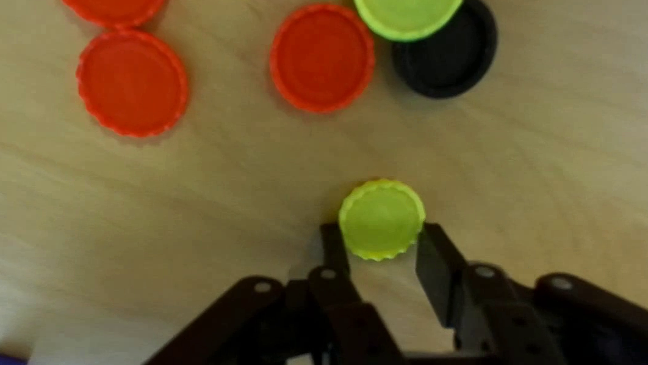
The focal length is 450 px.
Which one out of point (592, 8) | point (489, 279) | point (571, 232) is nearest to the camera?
point (489, 279)

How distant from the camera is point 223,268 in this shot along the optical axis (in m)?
0.169

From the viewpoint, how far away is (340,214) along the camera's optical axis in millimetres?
159

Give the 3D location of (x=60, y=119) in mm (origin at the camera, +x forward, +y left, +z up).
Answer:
(138, 83, 20)

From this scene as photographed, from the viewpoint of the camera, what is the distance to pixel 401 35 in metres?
0.130

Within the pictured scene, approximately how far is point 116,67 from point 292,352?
0.096 metres

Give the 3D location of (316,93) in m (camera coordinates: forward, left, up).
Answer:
(0.140, 0.002, 0.027)

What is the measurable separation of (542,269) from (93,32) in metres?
0.185

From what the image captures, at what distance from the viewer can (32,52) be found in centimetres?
12.9

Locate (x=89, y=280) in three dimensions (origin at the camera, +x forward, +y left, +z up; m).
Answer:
(0.164, 0.089, -0.037)

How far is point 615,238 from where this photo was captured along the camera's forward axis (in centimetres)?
18.5

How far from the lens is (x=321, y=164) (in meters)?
0.156

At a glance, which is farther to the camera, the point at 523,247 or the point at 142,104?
the point at 523,247

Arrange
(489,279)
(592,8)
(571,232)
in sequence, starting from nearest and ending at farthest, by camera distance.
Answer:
(489,279), (592,8), (571,232)

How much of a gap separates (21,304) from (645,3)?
9.41 inches

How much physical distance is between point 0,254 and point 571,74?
20.7cm

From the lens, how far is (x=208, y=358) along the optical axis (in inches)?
3.55

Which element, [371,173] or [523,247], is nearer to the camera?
[371,173]

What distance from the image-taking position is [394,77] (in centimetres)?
14.6

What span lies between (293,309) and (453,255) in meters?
0.055

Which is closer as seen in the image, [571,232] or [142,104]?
[142,104]

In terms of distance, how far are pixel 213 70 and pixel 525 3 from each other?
97 millimetres

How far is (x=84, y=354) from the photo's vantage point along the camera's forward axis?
0.178 meters
